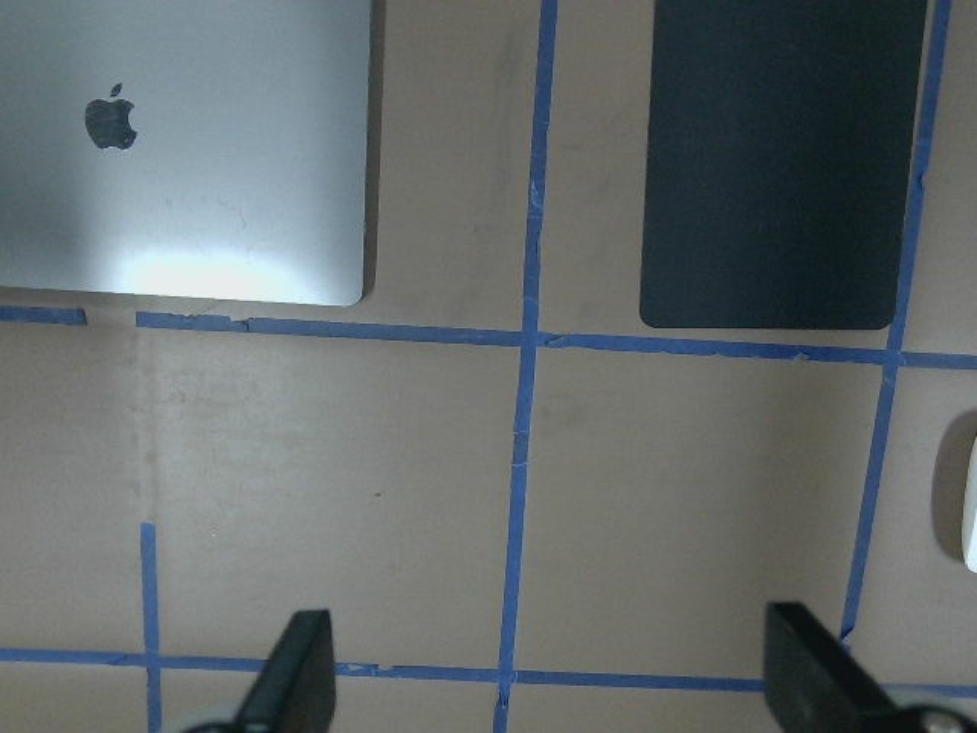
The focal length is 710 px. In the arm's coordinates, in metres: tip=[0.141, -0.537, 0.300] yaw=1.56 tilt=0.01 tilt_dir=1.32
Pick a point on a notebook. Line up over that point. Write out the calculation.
Notebook: at (185, 147)
Spot straight below the gripper: (504, 401)
Gap right in the image ~ -0.191 m
Gap up in the image ~ 0.163 m
Image right, in the arm's axes = (cos(yaw), sin(yaw)) = (cos(1.56), sin(1.56)) = (0.011, 1.000)
Image up, in the arm's axes = (-sin(yaw), cos(yaw)) = (-1.000, 0.011)
Move = gap right * image right + gap up * image up = -0.191 * (0.011, 1.000) + 0.163 * (-1.000, 0.011) = (-0.165, -0.189) m
Target = tip + move = (0.141, -0.537) + (-0.165, -0.189) = (-0.024, -0.726) m
Distance to move = sqrt((-0.165)**2 + (-0.189)**2) = 0.251 m
Already lined up (within 0.02 m)? 0.251 >= 0.02, so no
